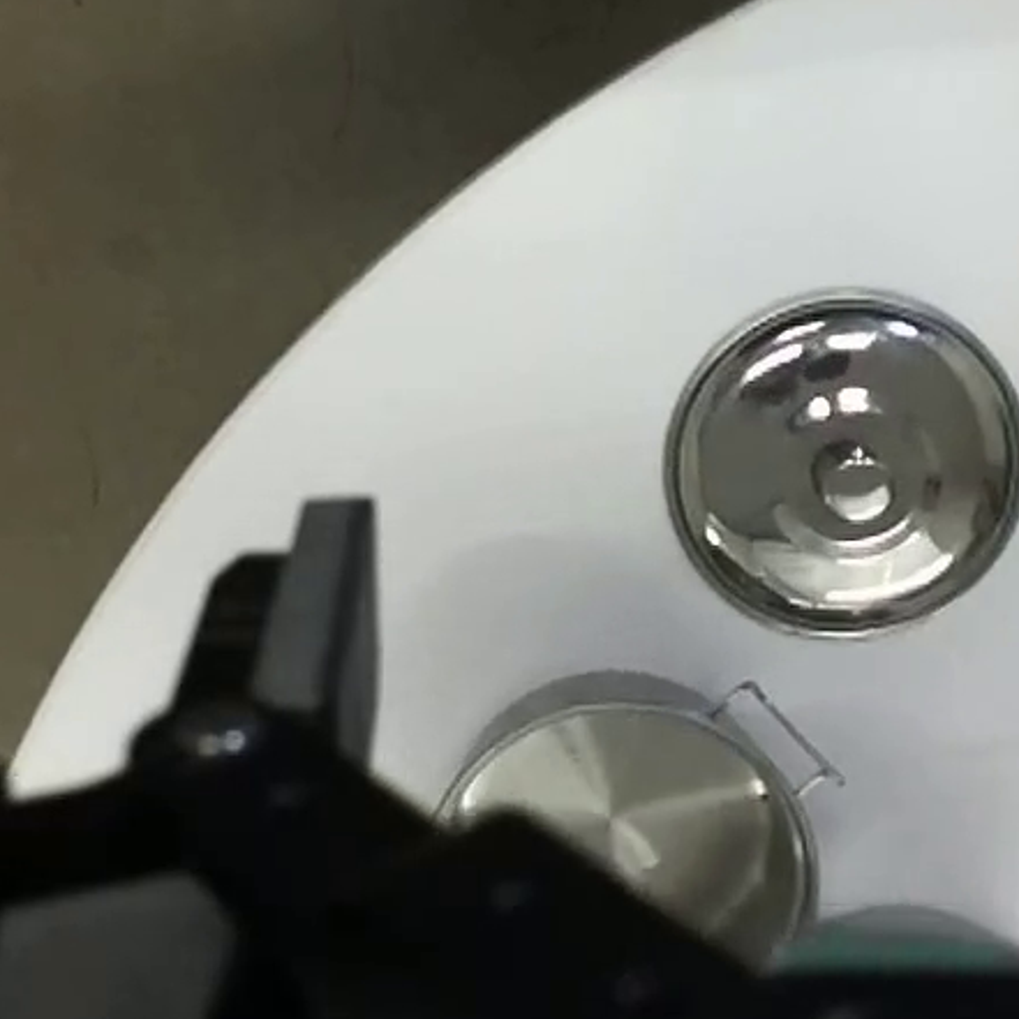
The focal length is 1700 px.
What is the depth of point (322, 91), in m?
1.208
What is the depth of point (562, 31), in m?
1.205
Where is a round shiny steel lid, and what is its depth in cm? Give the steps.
Pixel: (846, 435)
Edges: (846, 296), (846, 631)
Apparent size = 631 - 296 = 335 px
Physical size: about 9.2 cm
Depth = focal length * physical size / apparent size = 1700 * 9.2 / 335 = 46.7 cm
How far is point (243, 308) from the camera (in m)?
1.243
